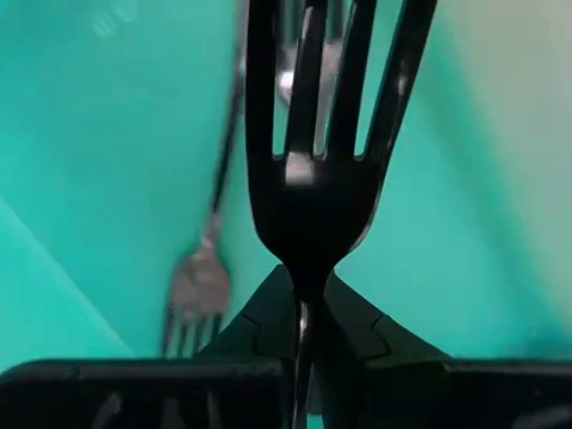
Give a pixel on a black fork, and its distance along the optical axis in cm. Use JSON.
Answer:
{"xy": [316, 212], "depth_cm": 8.3}

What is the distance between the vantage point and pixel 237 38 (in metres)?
0.142

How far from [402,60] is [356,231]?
36mm

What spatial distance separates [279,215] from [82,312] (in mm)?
128

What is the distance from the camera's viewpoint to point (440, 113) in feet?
0.526

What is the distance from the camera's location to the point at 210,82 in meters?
0.145

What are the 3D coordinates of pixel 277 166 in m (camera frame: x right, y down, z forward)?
(-0.002, -0.010, 0.081)

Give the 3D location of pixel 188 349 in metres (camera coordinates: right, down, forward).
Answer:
(-0.045, 0.062, 0.175)

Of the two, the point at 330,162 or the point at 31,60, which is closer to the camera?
the point at 330,162

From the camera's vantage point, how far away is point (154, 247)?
6.33 inches

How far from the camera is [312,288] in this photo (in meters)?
0.087

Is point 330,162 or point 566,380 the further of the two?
point 330,162

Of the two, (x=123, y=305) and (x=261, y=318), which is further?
(x=123, y=305)

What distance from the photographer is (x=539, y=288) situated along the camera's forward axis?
0.622 ft

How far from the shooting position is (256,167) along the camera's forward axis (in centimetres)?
8.1

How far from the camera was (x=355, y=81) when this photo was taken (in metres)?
0.079

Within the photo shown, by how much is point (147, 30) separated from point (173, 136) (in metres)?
0.039

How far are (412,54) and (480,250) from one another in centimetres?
12.9
